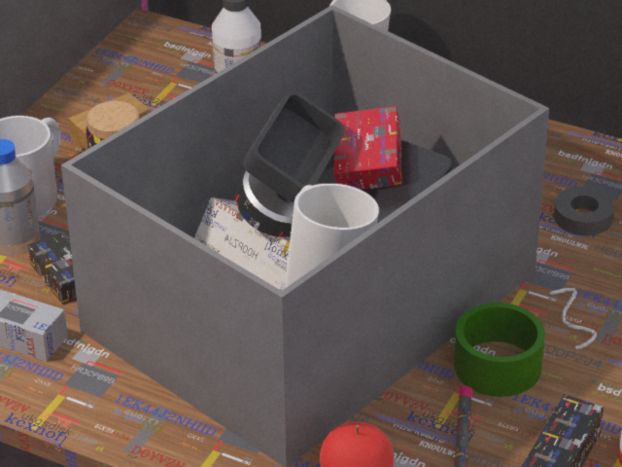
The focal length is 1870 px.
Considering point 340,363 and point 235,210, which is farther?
point 235,210

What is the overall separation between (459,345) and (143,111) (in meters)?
0.56

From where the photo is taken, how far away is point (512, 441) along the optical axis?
72.98 inches

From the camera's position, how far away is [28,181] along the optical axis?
2045 millimetres

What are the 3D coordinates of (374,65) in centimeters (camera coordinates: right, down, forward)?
(7.0, -18.5, 206.7)

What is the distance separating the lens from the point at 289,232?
1.93 metres

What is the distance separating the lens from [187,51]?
2.41 meters

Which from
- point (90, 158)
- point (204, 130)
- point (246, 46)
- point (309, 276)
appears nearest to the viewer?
point (309, 276)

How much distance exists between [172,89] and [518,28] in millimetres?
436

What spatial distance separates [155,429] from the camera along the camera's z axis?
1.87 m

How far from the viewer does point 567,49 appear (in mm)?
2282

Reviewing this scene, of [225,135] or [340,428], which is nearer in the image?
[340,428]

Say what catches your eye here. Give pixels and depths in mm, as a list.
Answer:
- tray (293, 146): 1943 mm

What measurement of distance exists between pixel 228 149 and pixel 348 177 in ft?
0.51

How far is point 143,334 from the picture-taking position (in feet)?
6.22

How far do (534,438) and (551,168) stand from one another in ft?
1.48

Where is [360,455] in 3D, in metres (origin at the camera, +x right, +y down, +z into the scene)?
(0.046, 0.209, 1.758)

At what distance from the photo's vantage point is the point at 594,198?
2.13 metres
